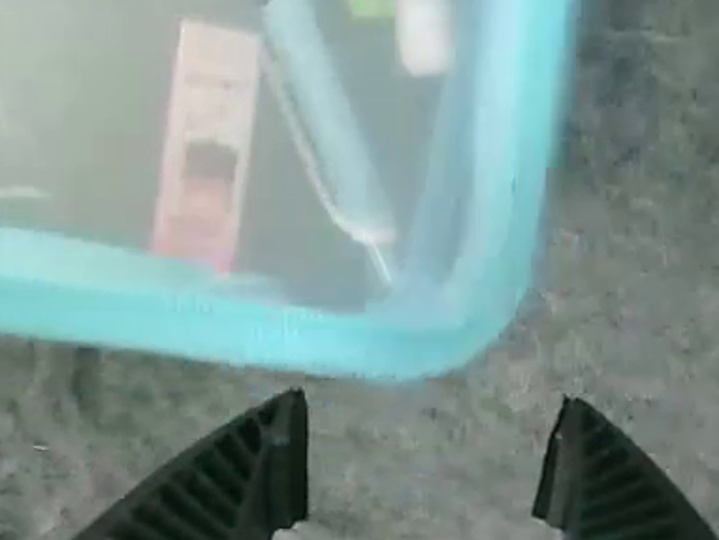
<question>Depth to the small rectangular block seen at [206, 147], please. (in millimetres) Just the number.</question>
<answer>216</answer>
<question>Camera distance of point [49, 19], in millimetres? Just the number.</question>
<answer>210</answer>
<question>Checking: how far is point [550, 190] from my camera right now, in millimetres? Just the number.</question>
<answer>214</answer>
<question>Is point [281, 439] less than 150 millimeters out from the lens? Answer yes or no.</question>
<answer>yes</answer>
<question>What's the distance from my viewpoint to point [111, 183], in millimetres? Just the number.</question>
<answer>216</answer>
<question>Could you estimate how far point [14, 207] is from the camera, in millimetres? Just the number.</question>
<answer>215</answer>
